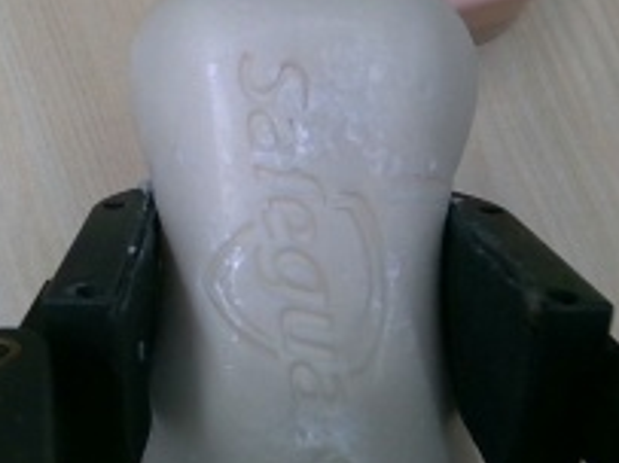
Q1. How far into the scene is the surface at (x=120, y=1), counting from the camera, in centimetres? No need to be exact. Leave out the unit.
A1. 19

Q2. I'd like to know the distance between the surface at (x=233, y=257) and the surface at (x=47, y=105). I need it in centimetres. No need to be exact. Leave out the unit.
A2. 13

Q3. Find the depth of the surface at (x=47, y=105). I need it in centimetres. No need to be exact. Leave out the unit.
A3. 18

Q4. How far away from the viewer does the surface at (x=233, y=257) sit, in centimetres? No need to be exact. Leave out the unit.
A4. 7

Q5. Find the depth of the surface at (x=385, y=50). I need it in centimetres. No need to be exact. Leave out the unit.
A5. 7

Q6. What's the range from the camera to the surface at (x=68, y=22), in centimetres? No need to be exact. Leave out the unit.
A6. 18

Q7. Tell me how far into the scene the surface at (x=321, y=220) sits, measured from the camera. I need it in centimetres. No need to be exact. Leave out the unit.
A7. 7

Q8. Is the surface at (x=96, y=129) less than 9 cm from the camera? (yes/no)
A8. no

